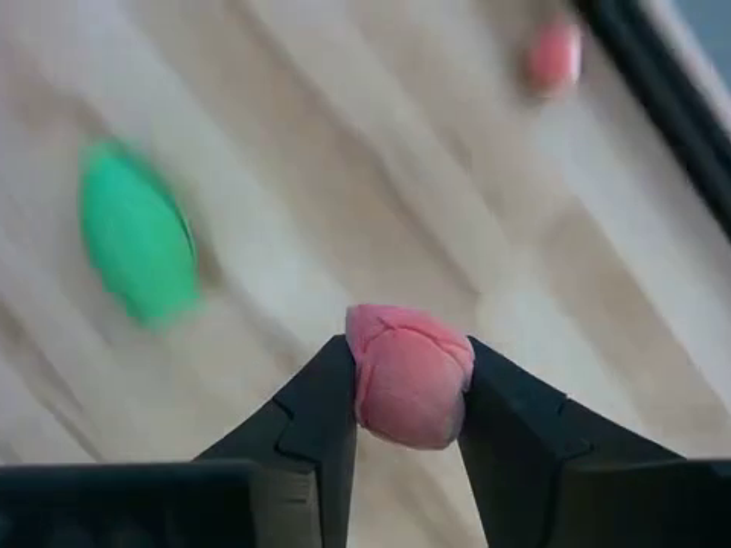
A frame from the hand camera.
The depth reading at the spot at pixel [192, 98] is 26.4 cm.
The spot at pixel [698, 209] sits 27.7 cm from the camera.
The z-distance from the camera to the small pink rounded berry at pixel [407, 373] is 9.2 cm.
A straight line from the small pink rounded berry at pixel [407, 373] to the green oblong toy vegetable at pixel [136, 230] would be 18.8 cm long.
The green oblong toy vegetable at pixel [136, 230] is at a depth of 23.5 cm.
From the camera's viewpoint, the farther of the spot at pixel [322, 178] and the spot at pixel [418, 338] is the spot at pixel [322, 178].
